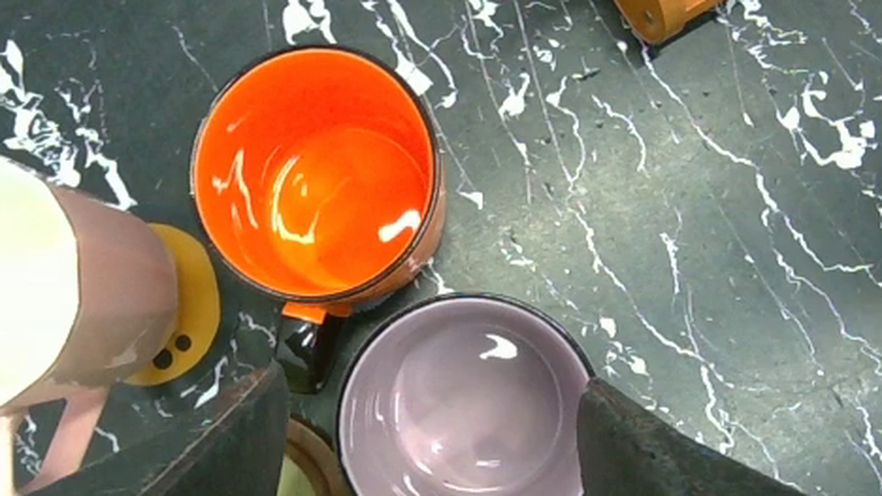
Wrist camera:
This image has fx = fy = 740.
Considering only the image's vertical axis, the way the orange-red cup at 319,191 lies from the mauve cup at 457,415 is up.
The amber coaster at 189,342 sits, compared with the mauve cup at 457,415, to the left in the photo.
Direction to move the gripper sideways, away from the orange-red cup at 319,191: right.
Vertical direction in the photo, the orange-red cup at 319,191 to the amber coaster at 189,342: down.
